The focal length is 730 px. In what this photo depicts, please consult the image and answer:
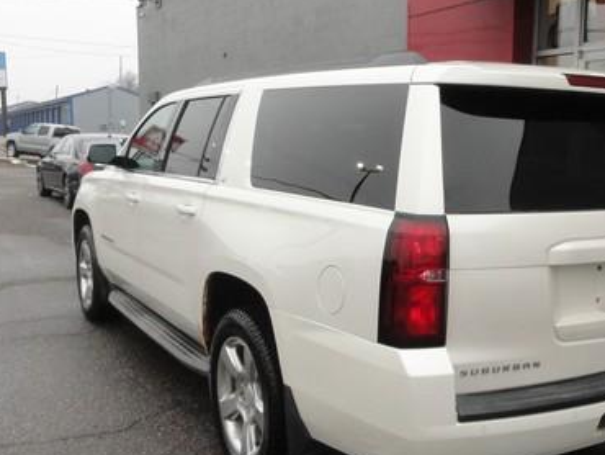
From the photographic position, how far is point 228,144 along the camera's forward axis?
379 cm

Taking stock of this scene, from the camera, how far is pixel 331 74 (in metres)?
3.20

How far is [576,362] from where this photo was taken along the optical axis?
8.56 feet

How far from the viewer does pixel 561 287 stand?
2555 mm

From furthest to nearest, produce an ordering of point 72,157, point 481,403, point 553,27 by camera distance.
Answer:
point 72,157 > point 553,27 > point 481,403

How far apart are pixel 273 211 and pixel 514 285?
113cm

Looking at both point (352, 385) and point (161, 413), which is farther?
point (161, 413)

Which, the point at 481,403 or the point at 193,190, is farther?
the point at 193,190

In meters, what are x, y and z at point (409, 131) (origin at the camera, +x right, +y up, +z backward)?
(0.38, 0.34, -2.56)

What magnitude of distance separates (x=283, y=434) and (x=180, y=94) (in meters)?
2.48

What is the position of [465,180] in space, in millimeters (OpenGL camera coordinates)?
(565, 162, -2497)

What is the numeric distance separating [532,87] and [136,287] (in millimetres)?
3139

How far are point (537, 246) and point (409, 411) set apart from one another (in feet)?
2.36

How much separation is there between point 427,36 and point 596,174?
740cm

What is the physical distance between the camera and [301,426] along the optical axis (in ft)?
9.55

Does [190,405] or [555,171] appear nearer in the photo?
[555,171]

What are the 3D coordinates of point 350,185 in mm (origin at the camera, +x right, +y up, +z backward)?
(186, 160, -2799)

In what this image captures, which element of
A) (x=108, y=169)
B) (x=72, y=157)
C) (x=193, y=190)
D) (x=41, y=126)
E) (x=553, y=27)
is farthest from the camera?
(x=41, y=126)

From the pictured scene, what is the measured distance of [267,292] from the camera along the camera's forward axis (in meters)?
3.04

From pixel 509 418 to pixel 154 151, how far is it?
10.5 feet

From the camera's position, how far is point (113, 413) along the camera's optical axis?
4305 mm

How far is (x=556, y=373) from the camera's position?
8.46 feet

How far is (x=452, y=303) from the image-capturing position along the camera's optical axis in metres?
2.40
